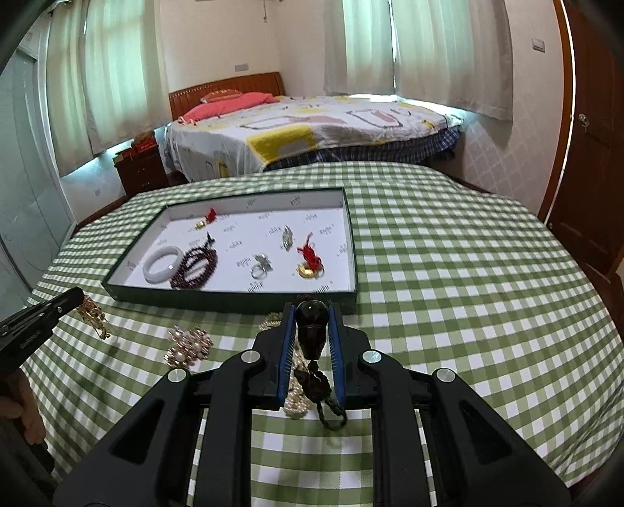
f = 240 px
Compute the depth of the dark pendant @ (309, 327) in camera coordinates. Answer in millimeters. Around 112 millimeters
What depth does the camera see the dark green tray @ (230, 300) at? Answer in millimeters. Around 219 millimeters
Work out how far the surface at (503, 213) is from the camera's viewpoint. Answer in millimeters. Around 352 millimeters
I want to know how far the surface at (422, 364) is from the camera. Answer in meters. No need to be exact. Around 0.17 meters
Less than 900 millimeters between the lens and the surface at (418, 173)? Yes
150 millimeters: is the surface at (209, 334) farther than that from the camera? Yes
